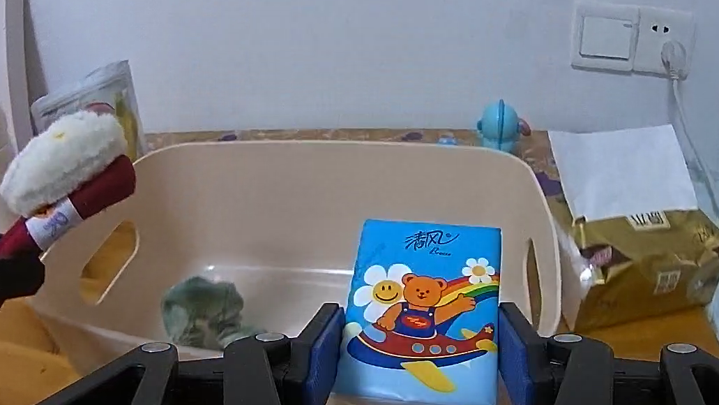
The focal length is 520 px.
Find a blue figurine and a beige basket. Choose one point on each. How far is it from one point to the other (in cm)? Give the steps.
Blue figurine: pixel (500, 125), depth ≈ 57.1 cm
Beige basket: pixel (271, 220), depth ≈ 40.7 cm
Difference in the image plane ≈ 23.0 cm
Depth difference = 57.1 - 40.7 = 16.4 cm
Distance = √(difference in the image plane² + depth difference²) = √(23.0² + 16.4²) = 28.2 cm
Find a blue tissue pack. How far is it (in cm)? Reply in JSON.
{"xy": [418, 355], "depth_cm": 12.3}
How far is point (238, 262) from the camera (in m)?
0.425
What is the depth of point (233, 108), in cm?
67.8
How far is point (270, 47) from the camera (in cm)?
63.4
